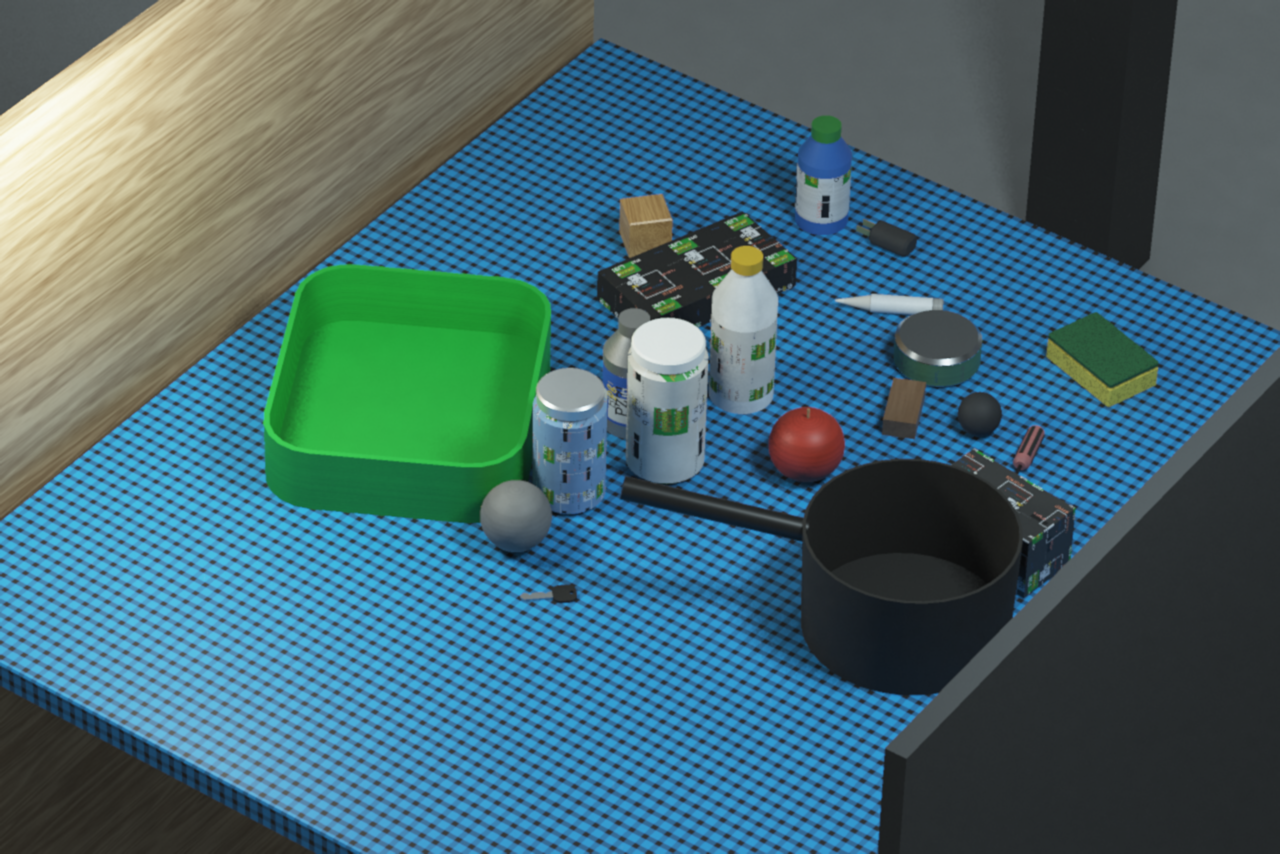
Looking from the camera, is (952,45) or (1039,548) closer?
(1039,548)

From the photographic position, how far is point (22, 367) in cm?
478.4

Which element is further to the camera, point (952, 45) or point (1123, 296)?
point (952, 45)

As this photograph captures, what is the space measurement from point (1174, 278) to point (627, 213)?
5.507ft

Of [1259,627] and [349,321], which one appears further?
[349,321]

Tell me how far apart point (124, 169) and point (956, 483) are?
2.713ft

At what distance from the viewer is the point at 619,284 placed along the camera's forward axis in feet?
16.590

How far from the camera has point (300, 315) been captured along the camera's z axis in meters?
4.993

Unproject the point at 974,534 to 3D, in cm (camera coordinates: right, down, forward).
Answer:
(30.9, 9.9, 476.3)

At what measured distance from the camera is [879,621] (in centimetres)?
461.2

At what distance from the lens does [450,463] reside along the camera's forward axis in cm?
479.3

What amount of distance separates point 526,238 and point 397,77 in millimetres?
206

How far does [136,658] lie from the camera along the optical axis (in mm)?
4681

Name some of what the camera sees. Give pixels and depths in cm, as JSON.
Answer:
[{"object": "key", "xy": [556, 594], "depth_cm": 475.6}, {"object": "jar", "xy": [570, 440], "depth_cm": 478.1}]

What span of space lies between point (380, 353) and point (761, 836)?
2.461ft

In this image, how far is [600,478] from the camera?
4.833 m

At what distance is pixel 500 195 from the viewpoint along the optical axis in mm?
5223

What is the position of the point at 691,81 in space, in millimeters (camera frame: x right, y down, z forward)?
(54, -361, 5380)
